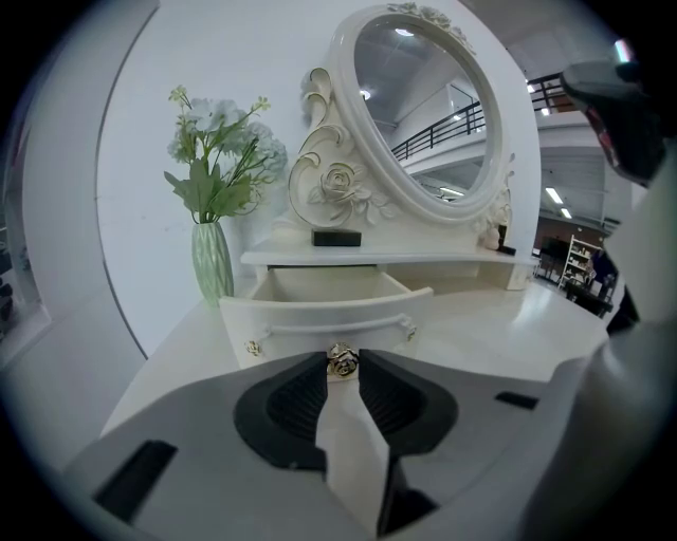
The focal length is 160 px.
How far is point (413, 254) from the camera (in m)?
0.192
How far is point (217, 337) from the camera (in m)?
0.156
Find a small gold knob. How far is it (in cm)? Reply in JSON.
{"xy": [342, 358], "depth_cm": 9.9}
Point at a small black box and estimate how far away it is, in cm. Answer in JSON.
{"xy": [336, 238], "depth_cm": 20.3}
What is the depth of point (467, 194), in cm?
33.2
